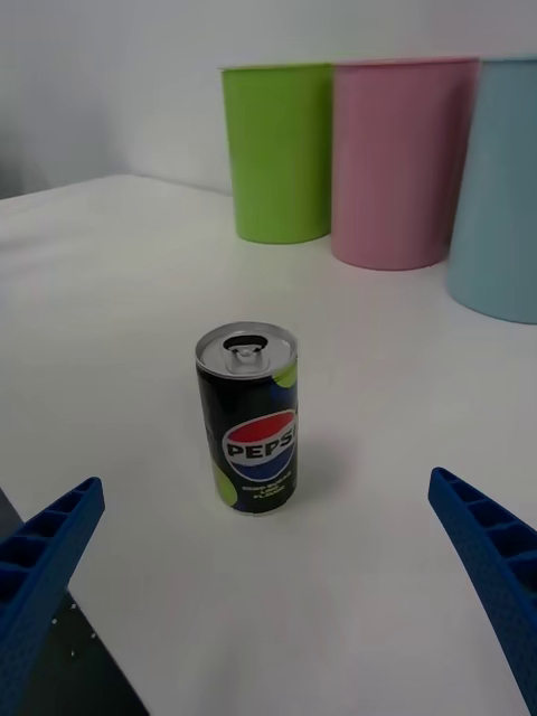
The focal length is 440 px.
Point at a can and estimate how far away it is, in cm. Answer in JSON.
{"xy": [250, 416], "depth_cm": 21.7}
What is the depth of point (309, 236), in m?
0.65
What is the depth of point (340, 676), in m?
0.19
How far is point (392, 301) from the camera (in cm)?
47.9
